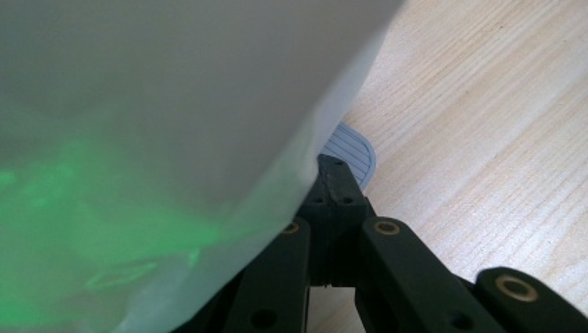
Question: Camera distance of the point at 117,222?
a) 10.7 cm
b) 3.9 cm
c) 2.4 cm
d) 6.5 cm
Answer: a

Question: Camera distance of the point at 333,113?
a) 6.3 cm
b) 12.9 cm
c) 9.0 cm
d) 18.5 cm
Answer: b

Question: Camera distance of the point at 499,20?
a) 14.6 cm
b) 28.5 cm
Answer: a

Question: Camera distance of the point at 425,168?
a) 12.3 cm
b) 24.4 cm
Answer: a

Question: Camera distance of the point at 499,42?
a) 24.9 cm
b) 14.1 cm
Answer: b

Question: Camera distance of the point at 284,168?
a) 60.2 cm
b) 11.4 cm
c) 34.5 cm
d) 19.8 cm
Answer: b

